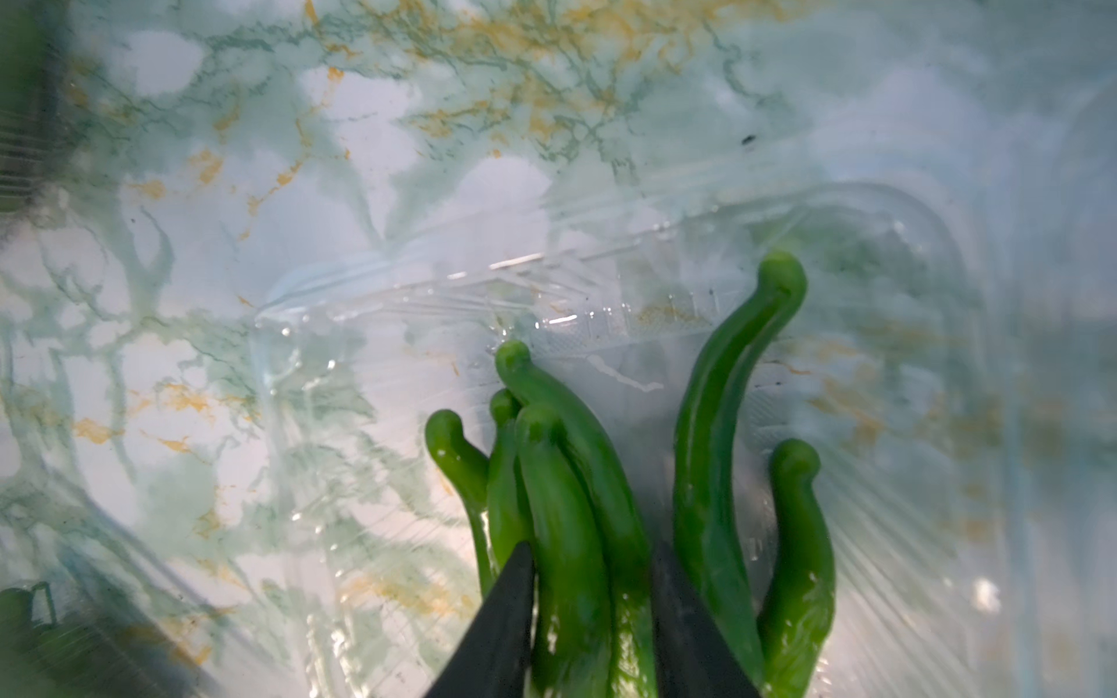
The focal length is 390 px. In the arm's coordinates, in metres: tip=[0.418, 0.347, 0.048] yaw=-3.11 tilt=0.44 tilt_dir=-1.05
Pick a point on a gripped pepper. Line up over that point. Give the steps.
Gripped pepper: pixel (572, 650)
Where the gripper would land: (579, 564)
Gap right in the picture: about 0.002 m
Gap up in the picture: about -0.007 m
Picture right, in the arm's axes = (cos(yaw), sin(yaw)) = (cos(-3.11), sin(-3.11)) = (-1.000, -0.032)
Picture up, in the arm's axes = (-sin(yaw), cos(yaw)) = (0.032, -1.000)
Move = gap right * picture right + gap up * picture up = 0.002 * (-1.000, -0.032) + (-0.007) * (0.032, -1.000) = (-0.002, 0.007) m
Target = tip + move = (0.418, 0.347) + (-0.002, 0.007) = (0.416, 0.354) m
Distance to move = sqrt((-0.002)^2 + 0.007^2) = 0.007 m
Lined up before the move (within 0.02 m)? 0.007 < 0.02, so yes
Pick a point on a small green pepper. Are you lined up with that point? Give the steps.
Small green pepper: pixel (537, 388)
Where the gripper would land: (579, 564)
Gap right in the picture: about -0.017 m
Gap up in the picture: about 0.037 m
Picture right, in the arm's axes = (cos(yaw), sin(yaw)) = (cos(-3.11), sin(-3.11)) = (-1.000, -0.032)
Picture up, in the arm's axes = (-sin(yaw), cos(yaw)) = (0.032, -1.000)
Move = gap right * picture right + gap up * picture up = -0.017 * (-1.000, -0.032) + 0.037 * (0.032, -1.000) = (0.018, -0.036) m
Target = tip + move = (0.418, 0.347) + (0.018, -0.036) = (0.436, 0.311) m
Distance to move = sqrt(0.018^2 + (-0.036)^2) = 0.040 m
Lined up (within 0.02 m)? 0.040 >= 0.02, so no
